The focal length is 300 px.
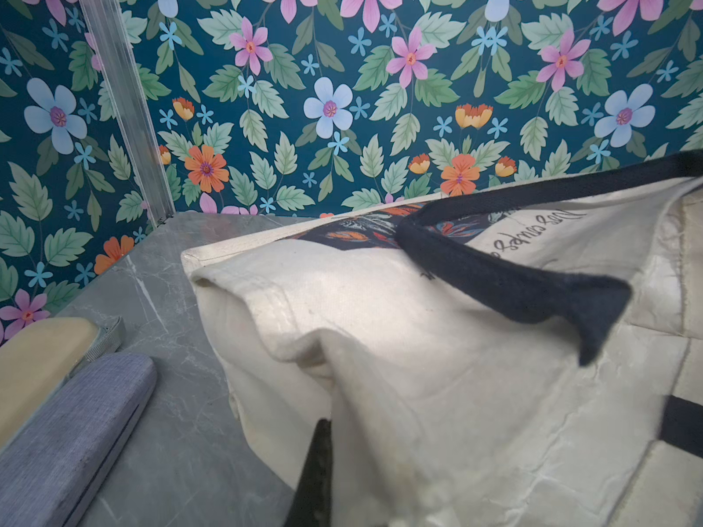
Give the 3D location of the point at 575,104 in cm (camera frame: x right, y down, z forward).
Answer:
(36.8, -24.4, 50.1)

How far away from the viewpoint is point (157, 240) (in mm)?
474

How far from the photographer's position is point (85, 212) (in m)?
0.442

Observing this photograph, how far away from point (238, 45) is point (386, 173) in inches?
12.34

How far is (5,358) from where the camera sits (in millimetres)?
242

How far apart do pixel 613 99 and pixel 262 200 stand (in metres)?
0.625

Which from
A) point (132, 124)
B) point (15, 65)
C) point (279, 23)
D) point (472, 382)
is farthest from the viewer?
point (132, 124)

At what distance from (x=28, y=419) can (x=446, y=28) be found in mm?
640

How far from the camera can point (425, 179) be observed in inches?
22.20

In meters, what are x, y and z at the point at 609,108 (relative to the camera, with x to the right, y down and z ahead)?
(0.423, -0.239, 0.502)

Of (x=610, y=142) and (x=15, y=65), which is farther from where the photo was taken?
(x=610, y=142)

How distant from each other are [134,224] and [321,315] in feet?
1.999

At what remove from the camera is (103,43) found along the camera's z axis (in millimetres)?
446

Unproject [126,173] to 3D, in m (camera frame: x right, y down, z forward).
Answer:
(-0.407, -0.153, 0.517)

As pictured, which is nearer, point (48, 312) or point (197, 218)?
point (48, 312)

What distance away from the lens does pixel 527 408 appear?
6.2 centimetres

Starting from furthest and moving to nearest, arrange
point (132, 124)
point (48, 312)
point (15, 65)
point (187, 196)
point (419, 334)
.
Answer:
point (187, 196)
point (132, 124)
point (48, 312)
point (15, 65)
point (419, 334)

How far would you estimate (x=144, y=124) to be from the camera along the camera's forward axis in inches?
20.56

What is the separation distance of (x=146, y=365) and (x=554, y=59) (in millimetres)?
662

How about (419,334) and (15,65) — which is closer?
(419,334)

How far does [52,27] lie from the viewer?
0.382 m

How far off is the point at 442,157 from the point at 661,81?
0.337 meters

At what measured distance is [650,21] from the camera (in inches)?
17.64
